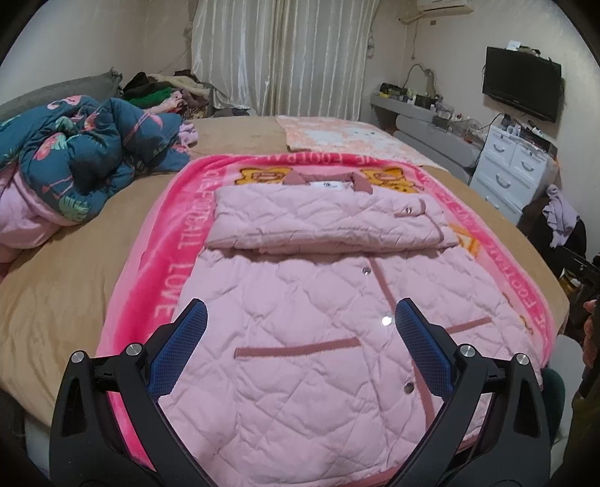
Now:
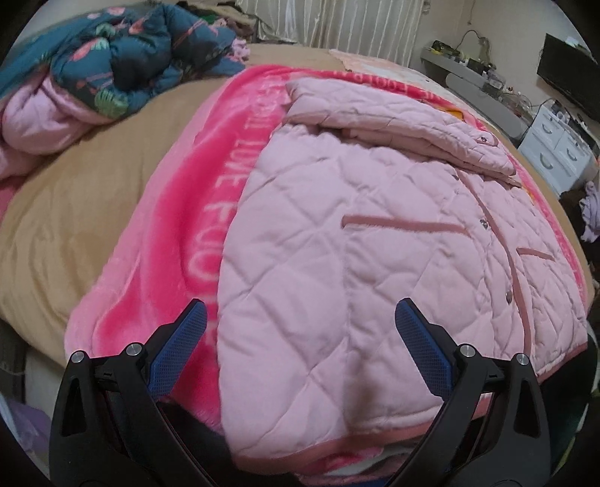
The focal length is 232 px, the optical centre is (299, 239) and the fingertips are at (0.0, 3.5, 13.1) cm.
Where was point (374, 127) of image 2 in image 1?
[279, 244]
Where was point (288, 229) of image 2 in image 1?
[196, 363]
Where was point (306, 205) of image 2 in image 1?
[207, 343]
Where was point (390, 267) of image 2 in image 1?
[265, 389]
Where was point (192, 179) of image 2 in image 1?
[137, 312]
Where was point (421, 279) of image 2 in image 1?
[292, 396]
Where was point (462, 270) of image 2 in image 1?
[336, 383]
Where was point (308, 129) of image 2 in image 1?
[223, 253]
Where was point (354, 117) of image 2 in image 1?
[259, 238]
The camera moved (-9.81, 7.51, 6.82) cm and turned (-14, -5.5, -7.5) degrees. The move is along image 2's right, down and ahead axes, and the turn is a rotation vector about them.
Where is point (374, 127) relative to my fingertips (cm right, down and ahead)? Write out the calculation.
Match in image 1: (279, 244)
Lens distortion: too large to triangulate
Depth ≈ 28.6 cm
Right of the camera ≈ 10.5 cm
Down from the camera ≈ -15.7 cm
Offset = (right, down, depth) − fingertips = (10.5, -15.7, 28.6) − (0.0, 3.5, 13.1) = (10.5, -19.2, 15.5) cm
Between the fingers? no
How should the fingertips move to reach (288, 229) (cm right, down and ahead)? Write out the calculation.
Match in image 1: (196, 363)
Lens distortion: too large to triangulate
Depth ≈ 18.1 cm
Right of the camera = (x − centre x) × depth ÷ focal length = (288 − 299) × 18.1 ÷ 232 = -0.9 cm
Down from the camera = (y − centre y) × depth ÷ focal length = (229 − 239) × 18.1 ÷ 232 = -0.8 cm
Offset = (right, down, depth) − fingertips = (-0.9, -0.8, 18.1) − (0.0, 3.5, 13.1) = (-0.9, -4.3, 5.0) cm
Between the fingers? no
